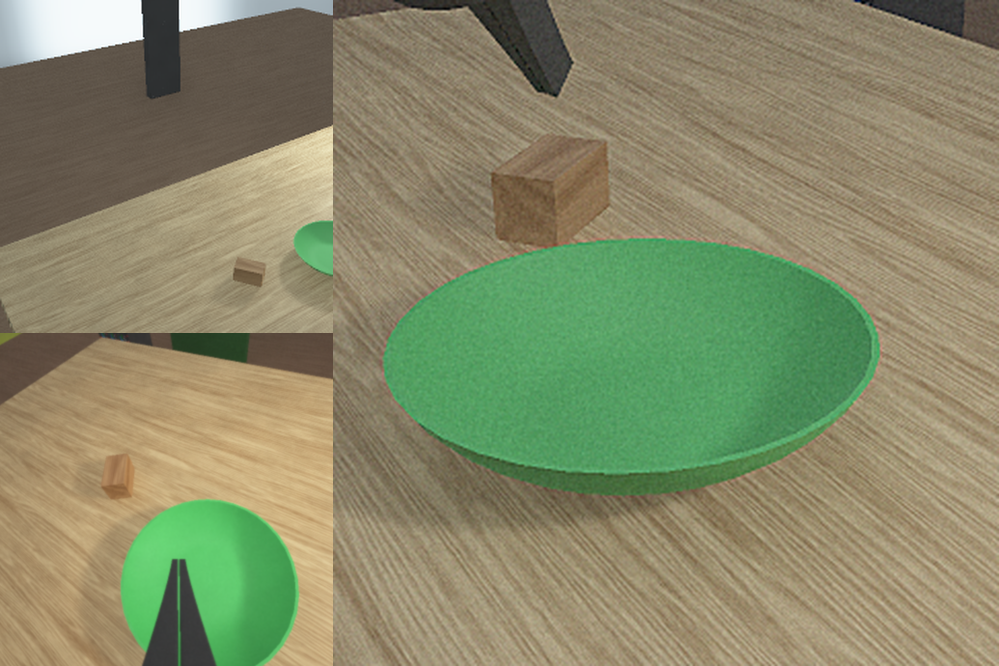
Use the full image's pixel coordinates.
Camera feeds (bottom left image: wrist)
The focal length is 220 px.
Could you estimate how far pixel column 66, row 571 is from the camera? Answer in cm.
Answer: Roughly 31.0 cm.
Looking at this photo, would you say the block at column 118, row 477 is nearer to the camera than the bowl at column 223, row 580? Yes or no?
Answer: No.
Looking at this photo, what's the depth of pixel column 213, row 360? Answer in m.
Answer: Roughly 0.543 m.
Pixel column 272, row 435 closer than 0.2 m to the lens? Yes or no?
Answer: No.
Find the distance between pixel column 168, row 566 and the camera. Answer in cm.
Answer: Roughly 28.0 cm.
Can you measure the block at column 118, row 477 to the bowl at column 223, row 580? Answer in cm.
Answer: Roughly 21.0 cm.
